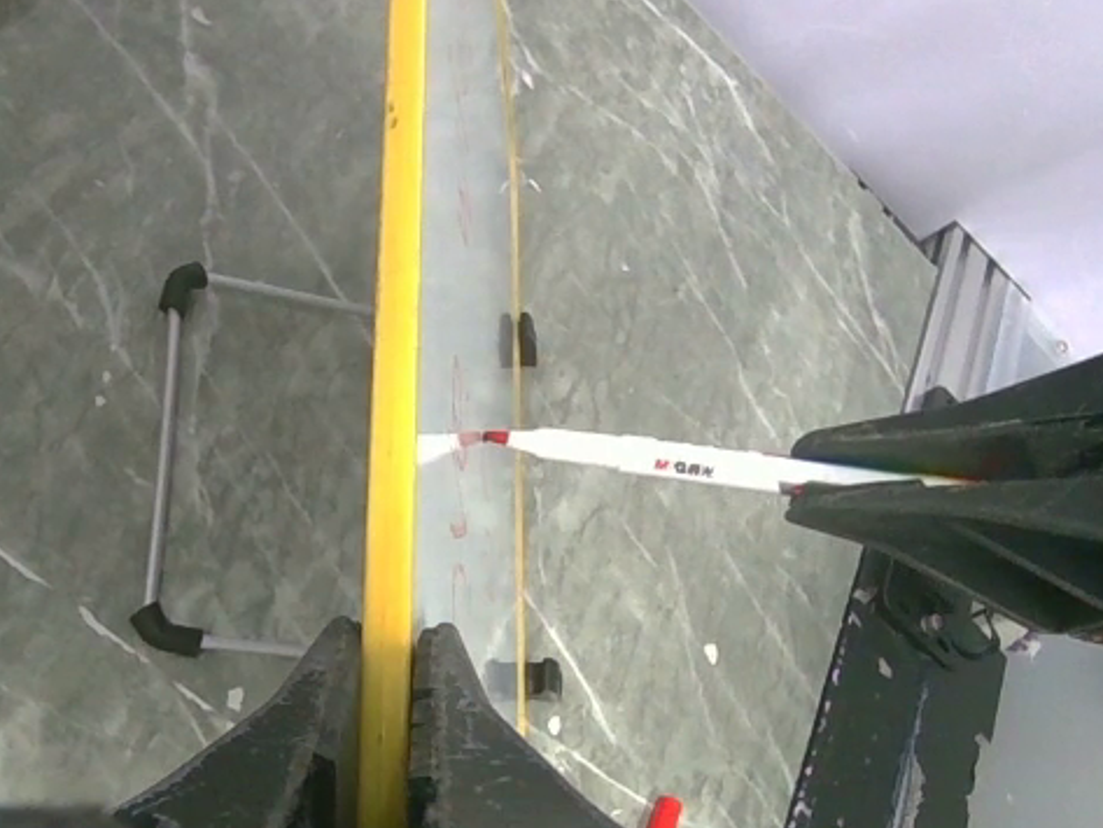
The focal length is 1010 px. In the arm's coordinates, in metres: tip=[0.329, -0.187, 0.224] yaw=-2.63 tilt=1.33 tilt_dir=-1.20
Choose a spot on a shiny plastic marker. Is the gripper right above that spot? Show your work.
Shiny plastic marker: at (649, 458)
Spot straight below the gripper: (89, 812)
Offset right in the picture ≈ 0.094 m
Offset up in the picture ≈ 0.075 m
Picture right, in the arm's axes = (cos(yaw), sin(yaw)) = (cos(-2.63), sin(-2.63)) = (-0.872, -0.490)
Picture up, in the arm's axes = (-sin(yaw), cos(yaw)) = (0.490, -0.872)
Move = offset right × picture right + offset up × picture up = 0.094 × (-0.872, -0.490) + 0.075 × (0.490, -0.872) = (-0.045, -0.111) m
Goal = tip + move = (0.329, -0.187) + (-0.045, -0.111) = (0.284, -0.298) m
Length of the move = √((-0.045)² + (-0.111)²) = 0.120 m
Lined up (within 0.02 m)? 0.120 ≥ 0.02, so no
